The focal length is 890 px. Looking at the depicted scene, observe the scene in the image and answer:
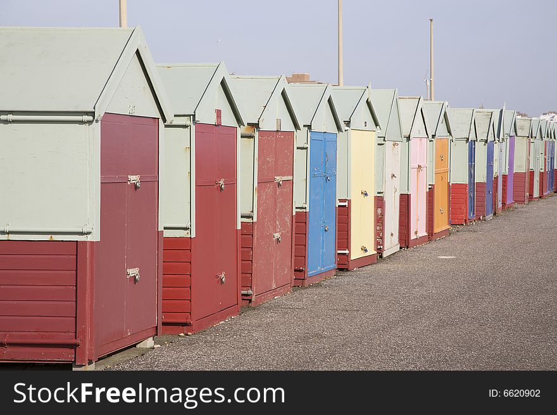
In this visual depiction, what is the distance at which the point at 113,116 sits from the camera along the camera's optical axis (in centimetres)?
774

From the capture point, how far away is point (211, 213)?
33.0ft

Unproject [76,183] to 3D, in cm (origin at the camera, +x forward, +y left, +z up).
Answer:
(730, 165, 20)

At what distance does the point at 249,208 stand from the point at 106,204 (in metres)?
4.12

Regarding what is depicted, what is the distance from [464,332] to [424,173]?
1122 centimetres

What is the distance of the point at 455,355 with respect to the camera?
8586mm

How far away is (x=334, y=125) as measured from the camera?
15102 millimetres

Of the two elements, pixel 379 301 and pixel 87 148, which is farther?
pixel 379 301

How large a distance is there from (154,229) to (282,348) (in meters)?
1.75

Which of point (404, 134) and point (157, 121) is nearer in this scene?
point (157, 121)

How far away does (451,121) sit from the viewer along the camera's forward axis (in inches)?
1005

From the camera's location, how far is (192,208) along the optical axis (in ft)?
31.1

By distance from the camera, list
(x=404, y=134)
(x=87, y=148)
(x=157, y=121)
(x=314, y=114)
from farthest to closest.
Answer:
(x=404, y=134) > (x=314, y=114) > (x=157, y=121) > (x=87, y=148)

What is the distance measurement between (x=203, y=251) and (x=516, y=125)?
27.4 meters

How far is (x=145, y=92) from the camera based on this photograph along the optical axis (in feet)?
27.6

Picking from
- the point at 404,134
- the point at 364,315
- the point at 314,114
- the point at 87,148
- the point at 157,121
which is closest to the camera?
the point at 87,148

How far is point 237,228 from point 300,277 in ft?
10.5

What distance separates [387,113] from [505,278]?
4529 millimetres

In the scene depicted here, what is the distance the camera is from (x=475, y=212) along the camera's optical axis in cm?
2728

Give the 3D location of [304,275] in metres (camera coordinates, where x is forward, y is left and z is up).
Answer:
(13.84, -0.41, -1.05)

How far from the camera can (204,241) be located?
32.2ft

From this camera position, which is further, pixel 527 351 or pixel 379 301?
pixel 379 301

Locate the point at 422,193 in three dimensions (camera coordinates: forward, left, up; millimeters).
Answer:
(20531, -3308, 320)
